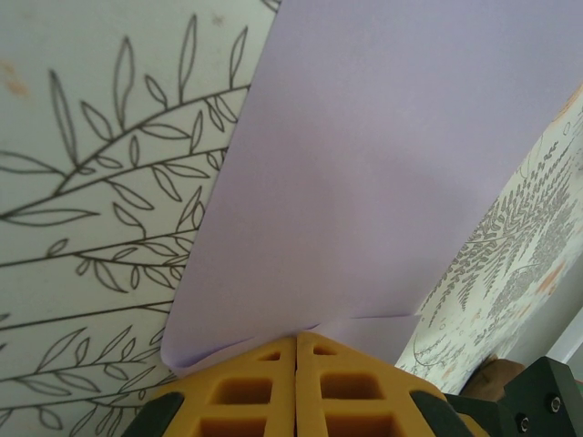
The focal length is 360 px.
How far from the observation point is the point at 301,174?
0.213 ft

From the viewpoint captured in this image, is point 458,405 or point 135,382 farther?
point 458,405

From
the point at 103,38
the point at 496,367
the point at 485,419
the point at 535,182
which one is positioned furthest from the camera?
the point at 496,367

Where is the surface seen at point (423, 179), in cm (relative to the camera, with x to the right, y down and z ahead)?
(3.6, -1.0, 9.5)

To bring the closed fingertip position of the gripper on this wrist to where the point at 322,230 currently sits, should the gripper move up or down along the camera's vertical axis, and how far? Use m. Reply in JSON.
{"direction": "up", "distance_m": 0.032}

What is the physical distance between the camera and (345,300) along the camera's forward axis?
3.95 inches

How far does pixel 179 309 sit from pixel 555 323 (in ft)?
2.396

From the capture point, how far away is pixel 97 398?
0.061m

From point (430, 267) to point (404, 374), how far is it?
2.75 inches

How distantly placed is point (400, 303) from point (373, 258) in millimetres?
40

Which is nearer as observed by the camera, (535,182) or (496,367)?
(535,182)

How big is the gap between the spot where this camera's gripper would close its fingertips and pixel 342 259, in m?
0.028

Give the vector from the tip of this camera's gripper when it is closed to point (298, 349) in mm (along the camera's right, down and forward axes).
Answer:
(0, -6, -13)

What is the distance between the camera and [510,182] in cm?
14.1

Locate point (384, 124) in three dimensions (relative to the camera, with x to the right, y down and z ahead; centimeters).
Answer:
(2.0, -1.9, 7.3)

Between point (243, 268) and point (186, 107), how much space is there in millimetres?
32

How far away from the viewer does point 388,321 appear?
13.0cm

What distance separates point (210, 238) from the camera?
0.193 feet

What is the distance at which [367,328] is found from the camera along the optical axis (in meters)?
0.120

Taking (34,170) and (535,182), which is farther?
(535,182)

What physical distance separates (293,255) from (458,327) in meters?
0.183

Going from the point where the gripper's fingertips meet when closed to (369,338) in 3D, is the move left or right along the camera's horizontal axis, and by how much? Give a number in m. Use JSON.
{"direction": "right", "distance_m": 0.027}

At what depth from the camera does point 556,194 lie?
0.668 feet

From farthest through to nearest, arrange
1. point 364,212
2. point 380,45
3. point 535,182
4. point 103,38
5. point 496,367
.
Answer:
point 496,367, point 535,182, point 364,212, point 380,45, point 103,38

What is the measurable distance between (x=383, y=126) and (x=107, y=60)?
0.052 m

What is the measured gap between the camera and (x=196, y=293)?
2.48 inches

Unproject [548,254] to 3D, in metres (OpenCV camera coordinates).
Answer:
(0.220, 0.030, 0.299)
